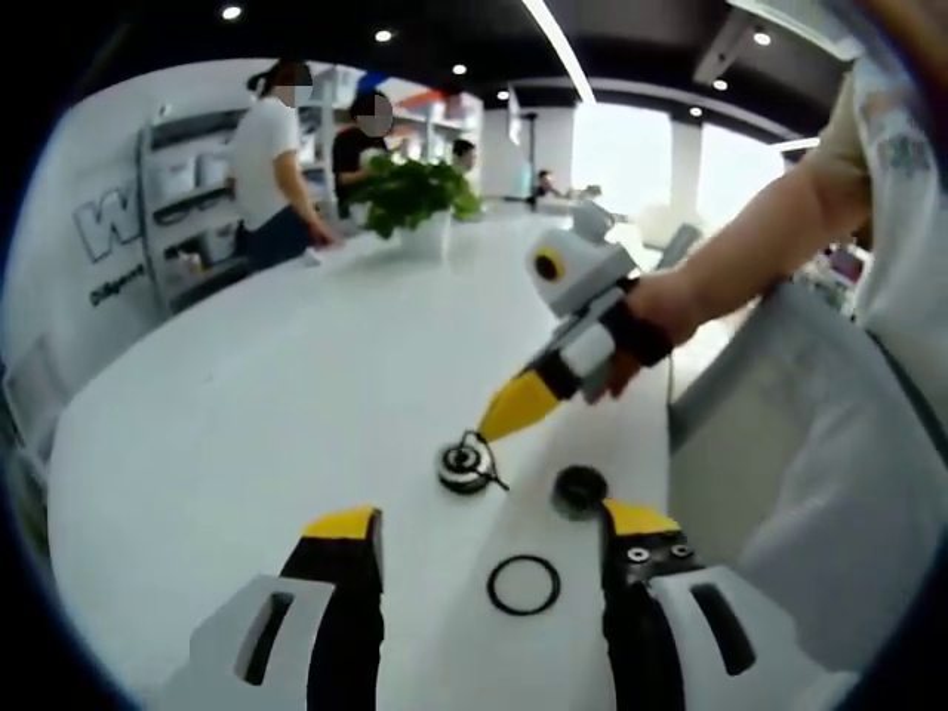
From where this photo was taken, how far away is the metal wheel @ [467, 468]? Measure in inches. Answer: 8.9 in
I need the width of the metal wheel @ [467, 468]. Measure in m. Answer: 0.035 m
